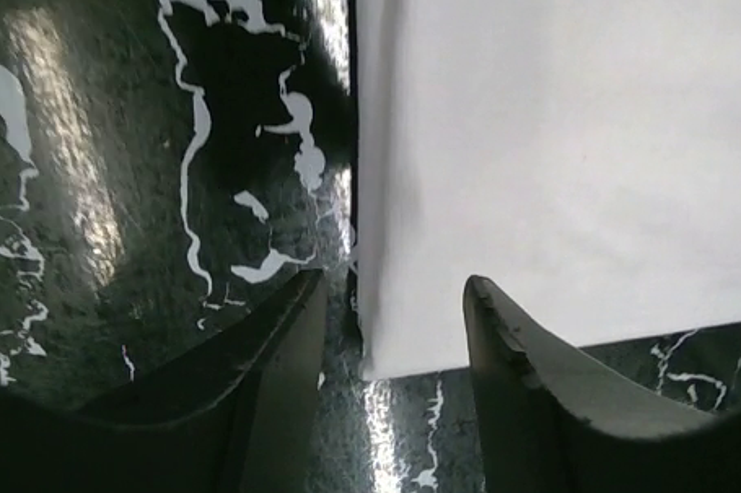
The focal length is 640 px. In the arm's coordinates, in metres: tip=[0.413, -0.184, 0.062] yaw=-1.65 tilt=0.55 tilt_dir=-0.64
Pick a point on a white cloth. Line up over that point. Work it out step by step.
White cloth: pixel (640, 21)
Where the gripper would land: (350, 216)
Gap right in the picture ~ 0.084 m
Gap up in the picture ~ 0.055 m
Picture right, in the arm's axes = (cos(yaw), sin(yaw)) = (cos(-1.65), sin(-1.65)) = (-0.079, -0.997)
Picture up, in the arm's axes = (-sin(yaw), cos(yaw)) = (0.997, -0.079)
Move = gap right * picture right + gap up * picture up = 0.084 * (-0.079, -0.997) + 0.055 * (0.997, -0.079) = (0.048, -0.088) m
New position = tip + move = (0.413, -0.184) + (0.048, -0.088) = (0.461, -0.272) m
Length of the move = sqrt(0.048**2 + (-0.088)**2) = 0.100 m
Lined up before moving (within 0.02 m)? 0.100 >= 0.02, so no
